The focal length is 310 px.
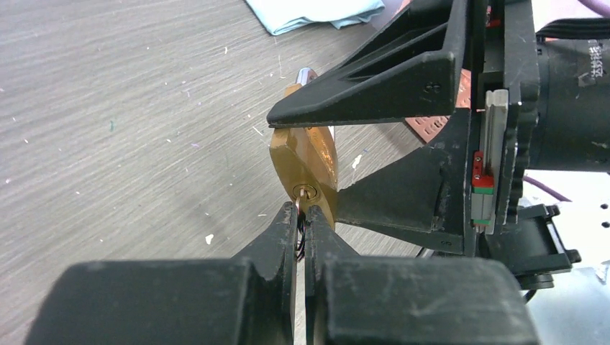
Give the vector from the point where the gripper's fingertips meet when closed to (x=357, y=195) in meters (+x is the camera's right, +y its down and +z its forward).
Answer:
(0.034, -0.005, 0.033)

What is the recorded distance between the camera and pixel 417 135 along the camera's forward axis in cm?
53.2

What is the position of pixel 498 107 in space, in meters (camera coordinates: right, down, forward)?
(0.062, -0.021, 0.098)

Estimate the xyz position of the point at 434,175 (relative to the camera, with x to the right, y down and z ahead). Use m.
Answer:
(0.073, 0.001, 0.174)

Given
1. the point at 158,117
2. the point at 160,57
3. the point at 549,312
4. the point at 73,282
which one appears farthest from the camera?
the point at 549,312

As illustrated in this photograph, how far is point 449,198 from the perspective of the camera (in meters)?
0.162

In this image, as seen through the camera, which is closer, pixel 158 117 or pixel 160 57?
pixel 158 117

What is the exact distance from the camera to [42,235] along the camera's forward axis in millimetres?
270

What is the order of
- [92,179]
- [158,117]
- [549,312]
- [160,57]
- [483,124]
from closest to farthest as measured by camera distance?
[483,124], [92,179], [158,117], [160,57], [549,312]

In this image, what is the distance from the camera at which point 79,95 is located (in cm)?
33.3

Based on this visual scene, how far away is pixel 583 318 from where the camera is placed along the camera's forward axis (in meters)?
0.504

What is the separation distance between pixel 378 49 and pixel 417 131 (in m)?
0.415

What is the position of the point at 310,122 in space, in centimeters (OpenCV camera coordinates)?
(0.2, -2.1, 12.8)

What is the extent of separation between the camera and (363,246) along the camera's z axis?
0.396 m

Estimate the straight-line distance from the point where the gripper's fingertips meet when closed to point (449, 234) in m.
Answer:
0.075

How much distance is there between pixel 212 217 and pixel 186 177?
0.176 feet

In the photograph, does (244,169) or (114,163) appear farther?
(244,169)

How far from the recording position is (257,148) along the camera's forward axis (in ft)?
1.295

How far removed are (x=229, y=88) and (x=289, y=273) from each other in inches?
15.04

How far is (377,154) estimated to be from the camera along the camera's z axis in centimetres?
47.4

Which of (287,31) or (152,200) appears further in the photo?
(287,31)

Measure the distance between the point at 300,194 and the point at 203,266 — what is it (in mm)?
114

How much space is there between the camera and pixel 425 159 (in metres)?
0.183

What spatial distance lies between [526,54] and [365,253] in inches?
12.57

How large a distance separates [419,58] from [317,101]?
1.71 inches

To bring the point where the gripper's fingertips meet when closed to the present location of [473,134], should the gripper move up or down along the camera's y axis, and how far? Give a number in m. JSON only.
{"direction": "up", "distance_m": 0.035}

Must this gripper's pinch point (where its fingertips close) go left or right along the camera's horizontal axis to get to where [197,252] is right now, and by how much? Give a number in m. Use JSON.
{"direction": "left", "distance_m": 0.106}
